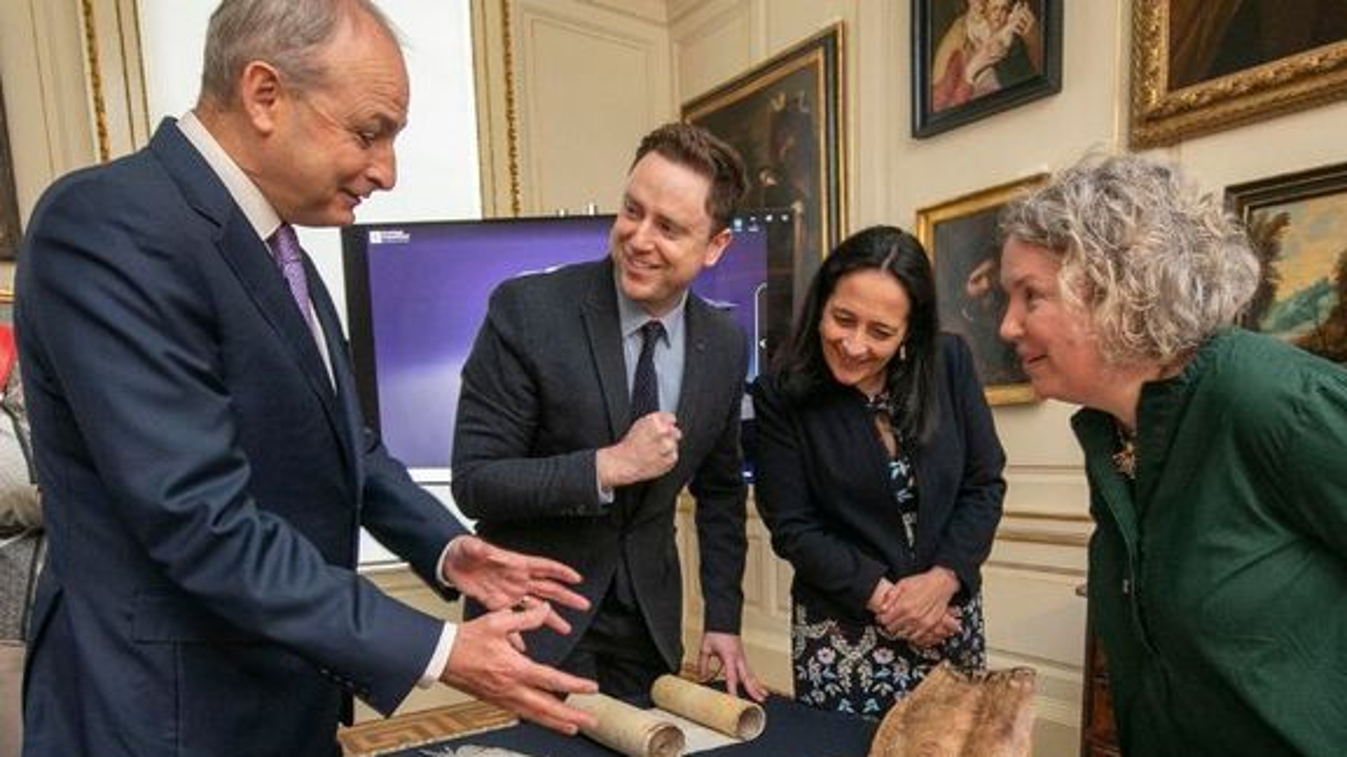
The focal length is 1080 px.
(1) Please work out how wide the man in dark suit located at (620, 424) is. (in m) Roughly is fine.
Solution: It measures about 0.45m.
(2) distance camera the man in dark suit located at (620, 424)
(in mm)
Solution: 1737mm or so.
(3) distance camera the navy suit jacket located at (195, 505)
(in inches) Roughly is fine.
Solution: Its depth is about 43in.
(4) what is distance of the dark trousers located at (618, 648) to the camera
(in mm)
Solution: It's roughly 1771mm from the lens.
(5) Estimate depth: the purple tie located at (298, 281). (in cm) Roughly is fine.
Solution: About 135cm.
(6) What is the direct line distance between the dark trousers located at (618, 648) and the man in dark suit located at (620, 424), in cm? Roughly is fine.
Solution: Approximately 37cm.
